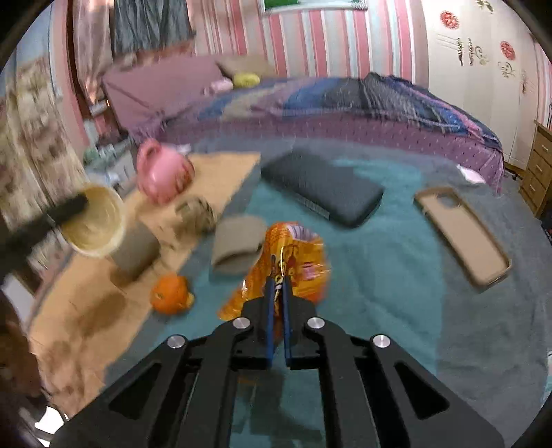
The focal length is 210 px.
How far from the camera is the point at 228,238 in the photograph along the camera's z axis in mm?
190

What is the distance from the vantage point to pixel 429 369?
3.67 inches

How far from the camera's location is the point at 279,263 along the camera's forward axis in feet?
0.406

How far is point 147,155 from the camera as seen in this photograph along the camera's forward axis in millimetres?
243

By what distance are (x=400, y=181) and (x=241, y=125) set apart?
0.760 m

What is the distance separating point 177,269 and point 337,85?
4.445ft

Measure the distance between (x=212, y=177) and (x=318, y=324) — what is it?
0.947 feet

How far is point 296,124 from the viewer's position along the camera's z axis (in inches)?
29.33

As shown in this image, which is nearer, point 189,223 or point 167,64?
point 189,223

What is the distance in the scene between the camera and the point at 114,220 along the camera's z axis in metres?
0.143

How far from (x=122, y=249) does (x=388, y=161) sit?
363 mm

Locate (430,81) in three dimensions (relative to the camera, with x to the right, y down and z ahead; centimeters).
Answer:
(140.6, -132.1, 120.0)

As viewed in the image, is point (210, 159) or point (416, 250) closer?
point (416, 250)

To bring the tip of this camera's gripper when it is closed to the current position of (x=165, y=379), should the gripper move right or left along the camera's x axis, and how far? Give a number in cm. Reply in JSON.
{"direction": "left", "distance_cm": 3.5}

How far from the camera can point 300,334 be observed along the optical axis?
7.5cm

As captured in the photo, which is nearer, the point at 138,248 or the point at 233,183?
the point at 138,248

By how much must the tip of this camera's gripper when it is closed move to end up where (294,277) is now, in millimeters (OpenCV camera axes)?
(10, -4, 2)

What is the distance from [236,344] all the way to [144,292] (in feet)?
0.530

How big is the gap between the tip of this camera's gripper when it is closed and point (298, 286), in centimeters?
1.3

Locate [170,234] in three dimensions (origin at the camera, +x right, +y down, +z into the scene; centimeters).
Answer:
(-12.8, 1.0, 23.4)

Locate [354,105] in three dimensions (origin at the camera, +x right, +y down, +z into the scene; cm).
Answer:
(29.3, -45.4, 66.6)

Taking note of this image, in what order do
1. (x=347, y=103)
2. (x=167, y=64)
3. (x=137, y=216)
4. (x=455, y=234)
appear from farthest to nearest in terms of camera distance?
1. (x=167, y=64)
2. (x=347, y=103)
3. (x=137, y=216)
4. (x=455, y=234)

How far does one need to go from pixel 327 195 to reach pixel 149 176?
0.242 metres

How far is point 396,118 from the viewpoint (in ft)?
1.945

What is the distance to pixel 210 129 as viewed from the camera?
2.942 ft

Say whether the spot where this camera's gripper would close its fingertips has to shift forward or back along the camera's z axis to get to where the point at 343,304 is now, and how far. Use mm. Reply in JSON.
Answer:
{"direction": "forward", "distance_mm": 20}

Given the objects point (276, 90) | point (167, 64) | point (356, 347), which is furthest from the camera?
point (167, 64)
